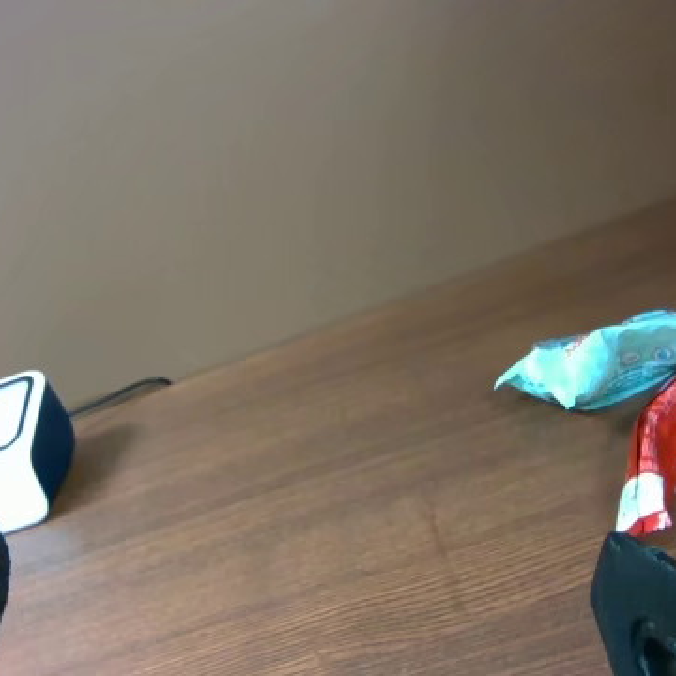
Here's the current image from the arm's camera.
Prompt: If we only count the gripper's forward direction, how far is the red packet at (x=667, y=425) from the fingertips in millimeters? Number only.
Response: 213

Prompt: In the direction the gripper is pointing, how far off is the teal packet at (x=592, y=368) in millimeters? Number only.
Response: 246

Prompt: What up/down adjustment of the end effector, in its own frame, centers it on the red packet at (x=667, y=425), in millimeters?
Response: 112 down

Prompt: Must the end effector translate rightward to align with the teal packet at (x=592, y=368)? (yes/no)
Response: yes

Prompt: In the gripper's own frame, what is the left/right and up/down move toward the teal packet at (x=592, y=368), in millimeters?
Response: 170 right, 95 down

